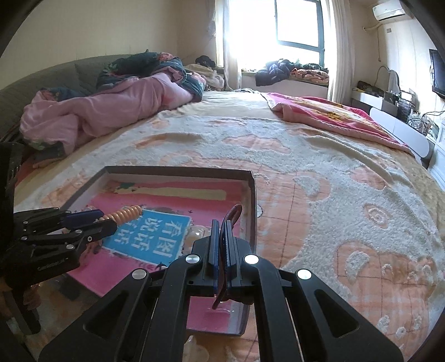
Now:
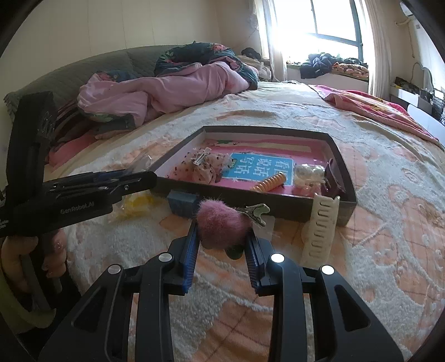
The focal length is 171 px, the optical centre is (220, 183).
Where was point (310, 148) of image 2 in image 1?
[225, 193]
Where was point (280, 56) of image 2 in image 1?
[235, 64]
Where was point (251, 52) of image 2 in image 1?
[205, 60]
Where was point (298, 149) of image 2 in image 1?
[207, 196]
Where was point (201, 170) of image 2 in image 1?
hidden
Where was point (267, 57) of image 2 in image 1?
[221, 65]
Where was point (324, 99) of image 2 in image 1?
[272, 109]
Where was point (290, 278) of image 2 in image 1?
on the gripper
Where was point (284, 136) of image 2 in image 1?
[191, 178]
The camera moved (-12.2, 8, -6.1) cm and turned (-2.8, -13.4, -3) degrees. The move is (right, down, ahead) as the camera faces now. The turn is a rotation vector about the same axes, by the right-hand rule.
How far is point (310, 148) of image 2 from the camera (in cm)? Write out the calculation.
Same point in image 1: (225, 193)
Lens distortion: too large to triangulate
Estimated depth ≈ 32.6 cm
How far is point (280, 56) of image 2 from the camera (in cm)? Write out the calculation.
Same point in image 1: (235, 64)
Lens distortion: too large to triangulate
Estimated depth ≈ 190.0 cm
